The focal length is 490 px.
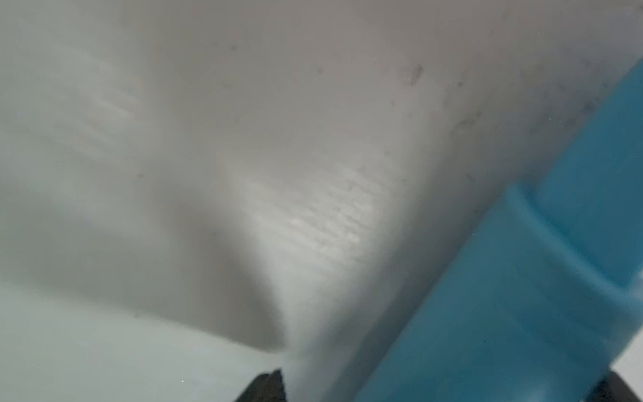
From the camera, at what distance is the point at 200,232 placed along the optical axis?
0.09m

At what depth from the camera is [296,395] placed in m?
0.12

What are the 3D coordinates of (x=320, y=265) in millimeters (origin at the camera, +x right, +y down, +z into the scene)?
(1, 11, 100)

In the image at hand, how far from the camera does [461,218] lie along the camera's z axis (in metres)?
0.10

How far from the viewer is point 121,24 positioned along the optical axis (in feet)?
0.24

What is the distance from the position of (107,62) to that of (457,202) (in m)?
0.06

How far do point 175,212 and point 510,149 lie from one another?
60 mm

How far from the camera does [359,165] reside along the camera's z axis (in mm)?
88

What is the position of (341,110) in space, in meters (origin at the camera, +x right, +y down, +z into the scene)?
(0.004, -0.014, 0.082)

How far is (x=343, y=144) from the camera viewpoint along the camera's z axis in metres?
0.09

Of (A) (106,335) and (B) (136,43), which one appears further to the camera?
(A) (106,335)

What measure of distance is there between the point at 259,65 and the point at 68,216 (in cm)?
3.8

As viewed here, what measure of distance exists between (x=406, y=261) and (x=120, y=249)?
0.05 metres

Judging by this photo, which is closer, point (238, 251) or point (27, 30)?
point (27, 30)

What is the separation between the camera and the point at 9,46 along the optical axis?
2.93 inches

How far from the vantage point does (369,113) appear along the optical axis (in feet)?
0.27

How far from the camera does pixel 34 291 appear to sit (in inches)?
3.89

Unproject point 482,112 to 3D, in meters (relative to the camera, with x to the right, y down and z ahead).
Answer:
(0.029, -0.015, 0.083)

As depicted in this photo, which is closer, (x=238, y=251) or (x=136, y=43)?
(x=136, y=43)

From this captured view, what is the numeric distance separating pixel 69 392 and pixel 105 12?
0.07 m

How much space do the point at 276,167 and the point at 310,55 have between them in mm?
20
